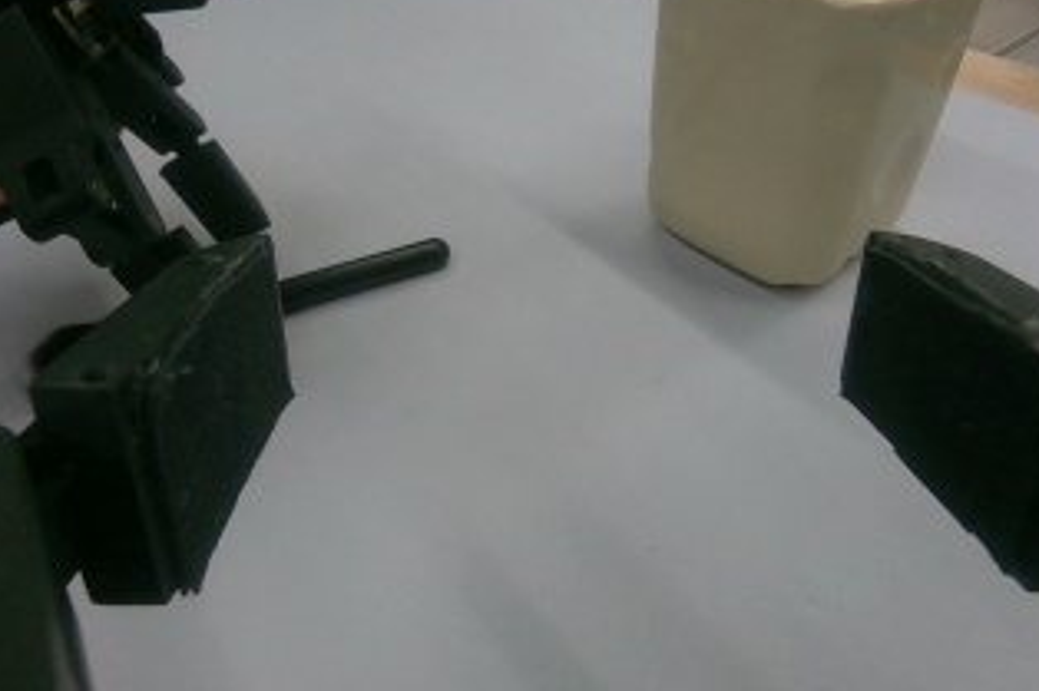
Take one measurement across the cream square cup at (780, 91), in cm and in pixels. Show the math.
Real size ≈ 9.4 cm
Edge pixels: (656, 72), (937, 115)
Size in the image = sqrt((937 - 656)^2 + (115 - 72)^2) = 284 px
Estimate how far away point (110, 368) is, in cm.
6.5
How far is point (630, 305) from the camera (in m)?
0.26
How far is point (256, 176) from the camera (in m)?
0.34
